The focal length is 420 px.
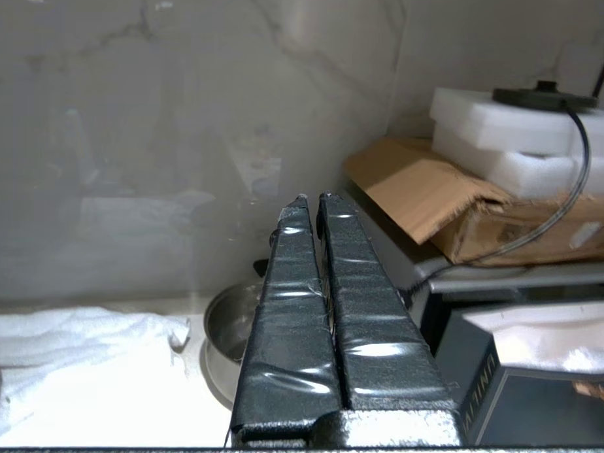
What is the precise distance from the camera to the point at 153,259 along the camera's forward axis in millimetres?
792

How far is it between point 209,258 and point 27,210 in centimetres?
32.2

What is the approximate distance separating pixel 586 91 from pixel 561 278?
1.611 ft

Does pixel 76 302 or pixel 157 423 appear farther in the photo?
pixel 76 302

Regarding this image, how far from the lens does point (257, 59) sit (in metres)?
0.683

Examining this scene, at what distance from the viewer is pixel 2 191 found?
0.666 m

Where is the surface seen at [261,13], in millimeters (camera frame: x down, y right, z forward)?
(-331, -64, 654)

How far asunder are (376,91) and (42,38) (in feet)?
1.756

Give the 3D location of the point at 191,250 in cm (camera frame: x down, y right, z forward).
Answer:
(4.8, -21.4, 80.5)

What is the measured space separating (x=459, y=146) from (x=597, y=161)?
17.4cm

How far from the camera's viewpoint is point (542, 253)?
23.38 inches

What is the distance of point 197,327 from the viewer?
796 millimetres

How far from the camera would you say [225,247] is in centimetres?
82.2

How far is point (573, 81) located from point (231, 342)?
0.842m

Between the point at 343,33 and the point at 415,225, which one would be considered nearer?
the point at 415,225

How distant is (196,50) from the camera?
0.653m

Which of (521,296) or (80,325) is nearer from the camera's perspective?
(521,296)

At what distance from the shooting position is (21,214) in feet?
2.264

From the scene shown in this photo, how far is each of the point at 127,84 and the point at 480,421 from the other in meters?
0.682

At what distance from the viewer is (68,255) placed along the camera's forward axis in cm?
74.5

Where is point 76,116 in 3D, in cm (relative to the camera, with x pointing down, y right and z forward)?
(-17.3, -35.5, 64.7)
